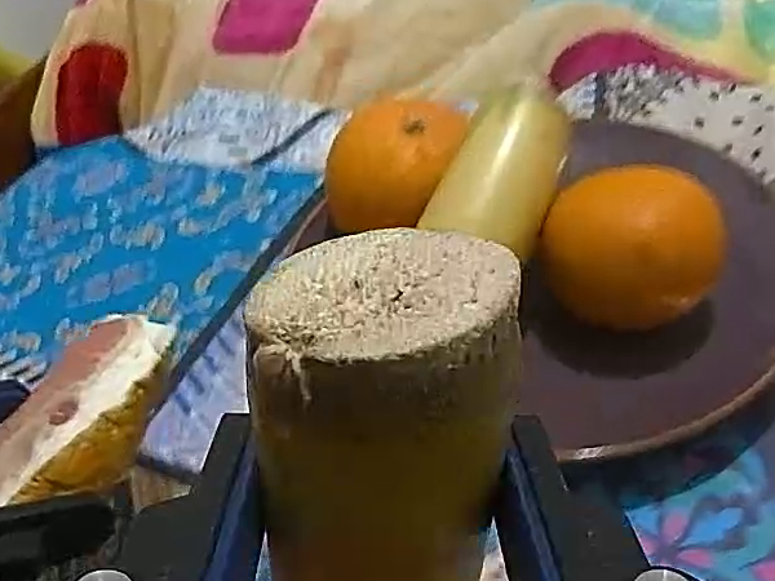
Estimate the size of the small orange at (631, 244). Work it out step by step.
Real span ~ 5.4 cm
Endpoints: (631, 165), (631, 329)
Span in pixels = 329 - 165 = 164 px
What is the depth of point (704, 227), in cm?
23.9
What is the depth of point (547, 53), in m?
0.484
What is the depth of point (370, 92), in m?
0.561
